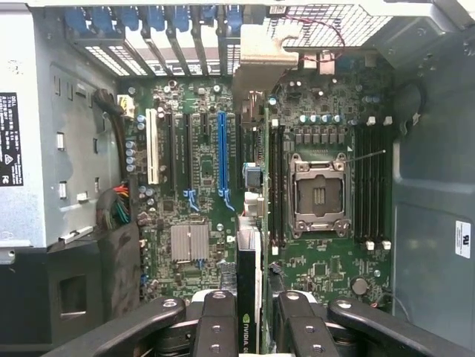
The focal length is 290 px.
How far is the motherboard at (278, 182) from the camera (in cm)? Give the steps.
Actual size ≈ 30.5 cm
Edges: (137, 186), (390, 179)
Apparent size = √((390 - 137)² + (186 - 179)²) = 253 px
Distance = focal length × actual size / apparent size = 290 × 30.5 / 253 = 35.0 cm
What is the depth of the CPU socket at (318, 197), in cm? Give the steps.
Actual size ≈ 8.4 cm
Edges: (316, 162), (320, 231)
Apparent size = √((320 - 316)² + (231 - 162)²) = 69 px
Distance = focal length × actual size / apparent size = 290 × 8.4 / 69 = 35.3 cm
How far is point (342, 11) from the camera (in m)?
0.229
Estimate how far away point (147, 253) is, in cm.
35.4
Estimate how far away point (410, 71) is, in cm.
30.4
